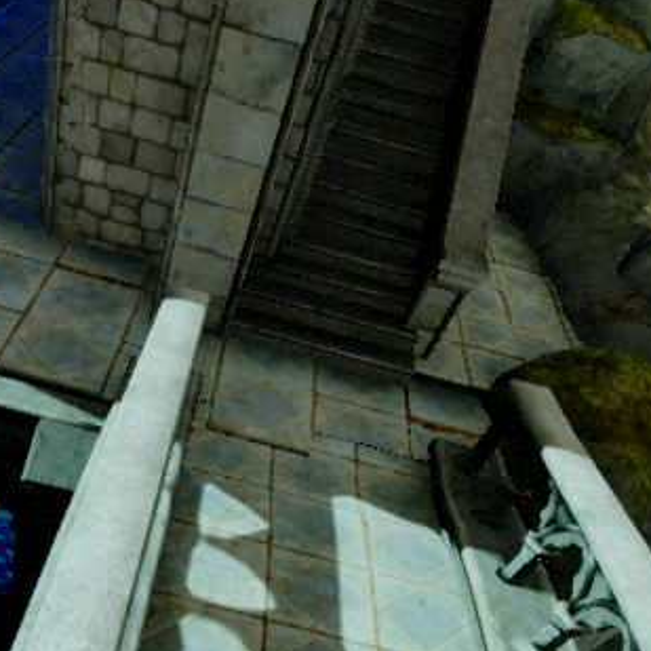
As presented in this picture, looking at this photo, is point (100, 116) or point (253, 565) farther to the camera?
point (100, 116)

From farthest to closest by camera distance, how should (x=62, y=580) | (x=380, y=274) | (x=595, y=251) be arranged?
(x=595, y=251)
(x=380, y=274)
(x=62, y=580)

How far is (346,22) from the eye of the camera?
6484 mm

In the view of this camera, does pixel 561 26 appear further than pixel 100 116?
Yes

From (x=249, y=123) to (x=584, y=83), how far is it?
313 inches

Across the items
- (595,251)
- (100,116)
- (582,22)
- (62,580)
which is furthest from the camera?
(582,22)

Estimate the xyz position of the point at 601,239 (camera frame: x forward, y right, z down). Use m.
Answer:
(11.33, 4.05, -1.23)

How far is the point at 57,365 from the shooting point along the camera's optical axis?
20.8 feet

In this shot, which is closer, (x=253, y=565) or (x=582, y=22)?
(x=253, y=565)

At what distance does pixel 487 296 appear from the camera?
10.0 metres

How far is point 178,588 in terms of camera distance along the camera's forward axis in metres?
4.60

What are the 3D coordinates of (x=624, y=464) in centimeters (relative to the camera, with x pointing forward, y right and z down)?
(713, 286, 141)

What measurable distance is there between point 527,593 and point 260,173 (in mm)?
4282

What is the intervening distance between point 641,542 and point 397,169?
5.32m

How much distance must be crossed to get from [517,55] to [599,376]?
145 inches

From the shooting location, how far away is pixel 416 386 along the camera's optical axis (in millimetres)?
8033

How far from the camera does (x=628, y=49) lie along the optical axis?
39.6ft

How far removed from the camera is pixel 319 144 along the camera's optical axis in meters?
7.33

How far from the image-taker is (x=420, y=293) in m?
7.75

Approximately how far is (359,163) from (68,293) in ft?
12.4

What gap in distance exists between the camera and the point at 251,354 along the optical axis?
7539 millimetres

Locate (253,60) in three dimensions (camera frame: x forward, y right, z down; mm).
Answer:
(5908, -654, -2210)

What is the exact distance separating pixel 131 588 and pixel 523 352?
7.11m
